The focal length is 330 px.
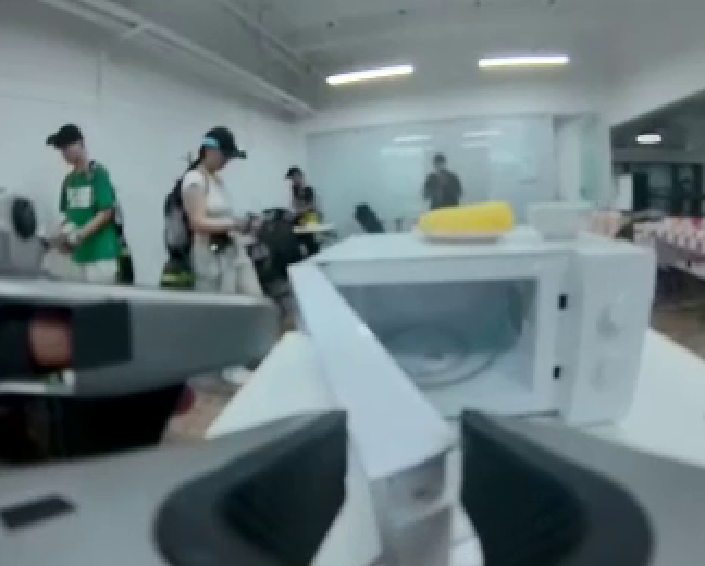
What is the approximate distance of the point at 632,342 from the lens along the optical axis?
12.67 inches

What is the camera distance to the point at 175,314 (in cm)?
10.2

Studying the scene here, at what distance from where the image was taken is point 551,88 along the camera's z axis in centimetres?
410.3

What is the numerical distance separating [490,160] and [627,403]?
518.0 cm

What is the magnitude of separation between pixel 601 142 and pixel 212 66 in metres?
5.757

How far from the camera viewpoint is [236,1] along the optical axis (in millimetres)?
3214

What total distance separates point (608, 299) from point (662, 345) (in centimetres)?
40.3

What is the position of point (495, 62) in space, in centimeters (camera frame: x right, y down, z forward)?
(183.6, -293.6, 351.7)

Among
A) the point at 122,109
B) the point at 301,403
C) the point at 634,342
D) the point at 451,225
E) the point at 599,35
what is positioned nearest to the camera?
the point at 634,342

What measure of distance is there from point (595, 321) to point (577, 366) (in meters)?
0.065

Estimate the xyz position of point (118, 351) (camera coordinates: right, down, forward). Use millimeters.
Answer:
(-71, 21, 90)

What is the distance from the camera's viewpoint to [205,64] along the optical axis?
3167 millimetres

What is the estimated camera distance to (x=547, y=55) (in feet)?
10.757

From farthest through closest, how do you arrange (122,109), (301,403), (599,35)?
(599,35) > (122,109) > (301,403)

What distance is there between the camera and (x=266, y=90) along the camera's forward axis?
13.332 feet

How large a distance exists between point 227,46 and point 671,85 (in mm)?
5353

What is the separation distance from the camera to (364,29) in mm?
4021

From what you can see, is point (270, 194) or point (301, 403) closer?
point (301, 403)

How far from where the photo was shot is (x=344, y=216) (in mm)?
5607

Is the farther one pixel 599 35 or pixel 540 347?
pixel 599 35

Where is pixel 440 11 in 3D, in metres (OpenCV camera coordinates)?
(1.154, -3.844, 3.644)

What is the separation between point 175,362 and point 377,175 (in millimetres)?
5524

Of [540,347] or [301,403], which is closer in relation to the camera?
[540,347]
